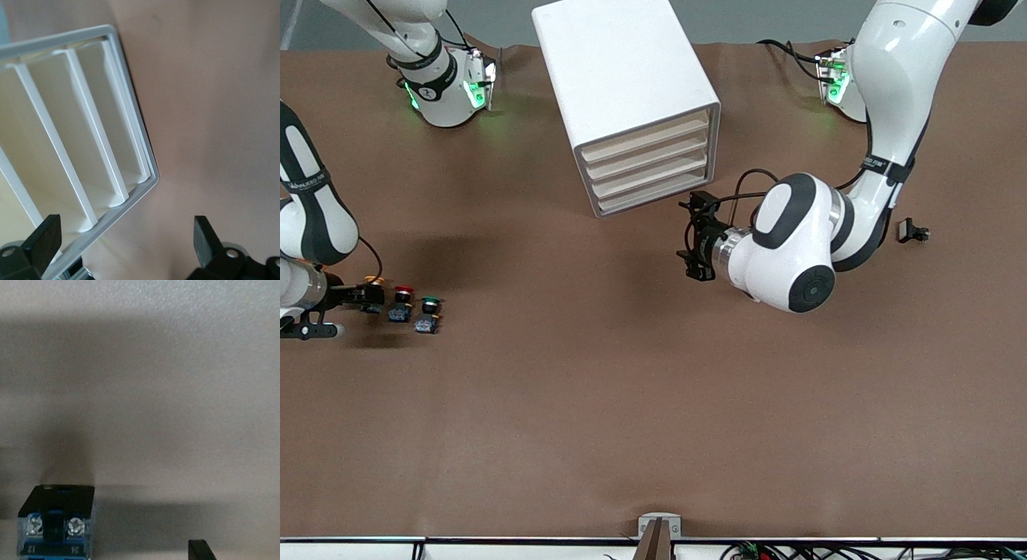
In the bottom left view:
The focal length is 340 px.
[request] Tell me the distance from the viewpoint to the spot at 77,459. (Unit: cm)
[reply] 15.7
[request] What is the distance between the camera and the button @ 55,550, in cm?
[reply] 13.5
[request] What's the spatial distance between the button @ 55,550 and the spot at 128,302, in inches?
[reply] 4.1
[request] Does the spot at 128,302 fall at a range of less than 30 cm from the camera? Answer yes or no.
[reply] yes
